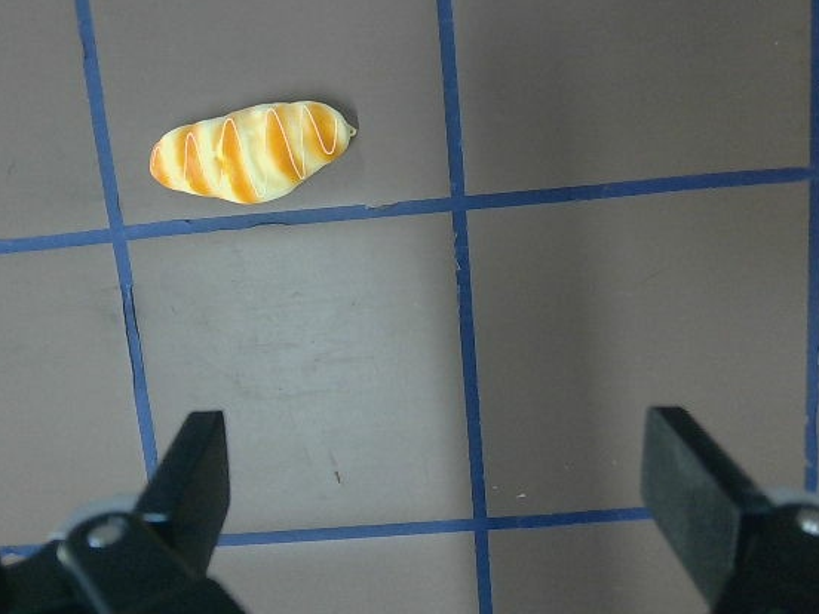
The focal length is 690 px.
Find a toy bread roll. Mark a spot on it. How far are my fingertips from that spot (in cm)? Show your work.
Where the fingertips would meet: at (436, 424), depth ≈ 15.9 cm
Toy bread roll: at (250, 154), depth ≈ 44.1 cm
Forward = object depth − fingertip depth = 44.1 − 15.9 = 28.2 cm
Right of the fingertips ≈ -9.8 cm
Down from the fingertips ≈ -10.3 cm
Straight-line distance = √(forward² + right² + down²) = √(28.2² + (-9.8)² + (-10.3)²) = 31.6 cm
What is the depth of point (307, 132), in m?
0.440
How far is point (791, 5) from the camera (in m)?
0.448
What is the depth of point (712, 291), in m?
0.481
